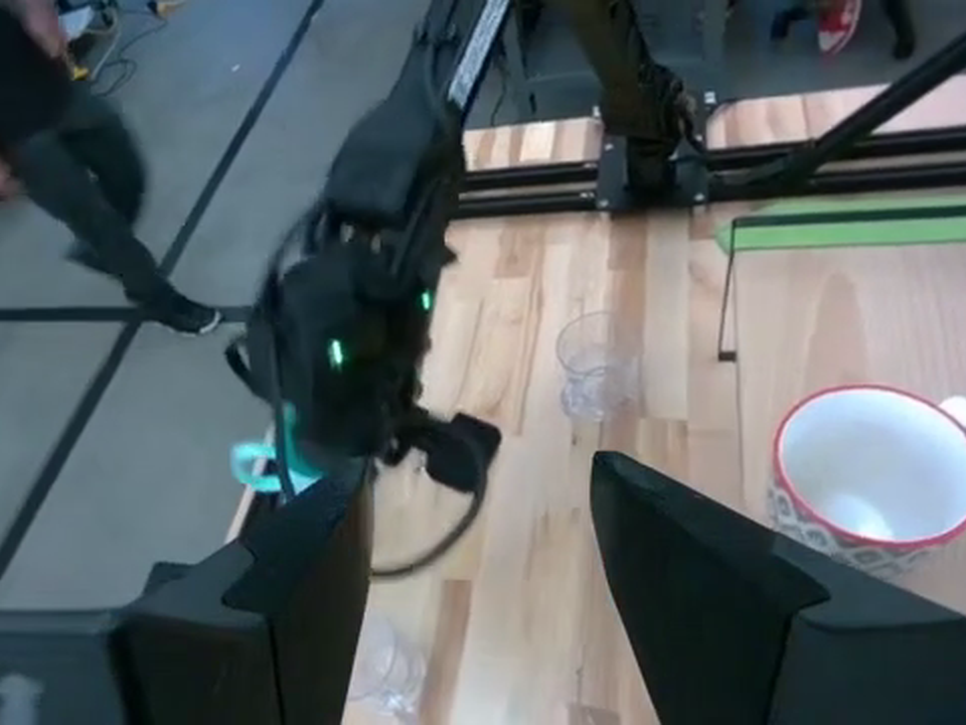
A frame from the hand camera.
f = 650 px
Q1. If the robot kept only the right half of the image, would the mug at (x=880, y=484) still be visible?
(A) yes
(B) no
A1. A

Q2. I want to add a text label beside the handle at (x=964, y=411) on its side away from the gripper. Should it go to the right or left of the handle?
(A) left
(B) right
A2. B

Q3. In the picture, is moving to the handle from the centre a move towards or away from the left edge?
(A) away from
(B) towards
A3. A

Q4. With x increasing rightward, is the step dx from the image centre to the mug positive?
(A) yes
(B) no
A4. A

